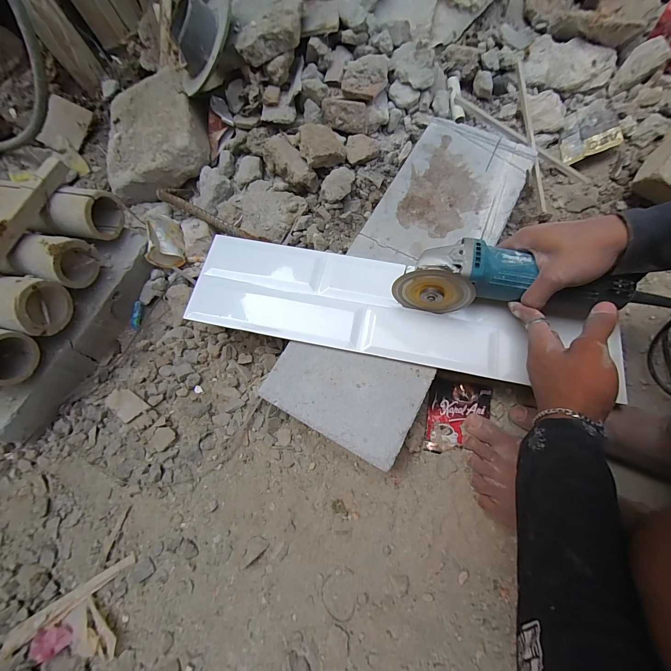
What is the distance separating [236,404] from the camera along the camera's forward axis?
1.560 feet

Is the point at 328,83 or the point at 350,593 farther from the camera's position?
the point at 328,83

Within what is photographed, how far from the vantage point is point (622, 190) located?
1.821 ft

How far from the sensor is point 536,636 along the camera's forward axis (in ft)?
0.592

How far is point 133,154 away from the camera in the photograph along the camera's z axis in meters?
0.573

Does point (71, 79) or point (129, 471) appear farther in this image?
point (71, 79)

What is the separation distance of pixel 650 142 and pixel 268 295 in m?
0.726

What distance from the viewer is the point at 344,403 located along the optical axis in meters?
0.397

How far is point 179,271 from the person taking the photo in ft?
1.799

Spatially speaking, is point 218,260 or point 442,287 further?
point 218,260

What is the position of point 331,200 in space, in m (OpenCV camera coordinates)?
(-0.008, -0.240, 0.536)

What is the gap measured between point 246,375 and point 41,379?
298 mm

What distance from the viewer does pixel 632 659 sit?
0.509ft

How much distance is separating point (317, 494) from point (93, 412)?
0.382 m

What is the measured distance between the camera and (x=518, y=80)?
2.027 ft

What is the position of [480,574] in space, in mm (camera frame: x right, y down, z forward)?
(181, 298, 377)

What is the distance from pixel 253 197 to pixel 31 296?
1.182ft

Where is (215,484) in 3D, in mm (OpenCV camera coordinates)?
(-173, 214, 435)

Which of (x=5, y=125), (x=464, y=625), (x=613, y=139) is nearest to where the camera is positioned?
(x=464, y=625)

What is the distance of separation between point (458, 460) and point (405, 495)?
91 mm

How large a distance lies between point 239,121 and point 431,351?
0.567 meters

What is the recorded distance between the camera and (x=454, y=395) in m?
0.461

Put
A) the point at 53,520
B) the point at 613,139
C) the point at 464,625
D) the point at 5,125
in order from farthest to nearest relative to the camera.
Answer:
1. the point at 5,125
2. the point at 613,139
3. the point at 53,520
4. the point at 464,625
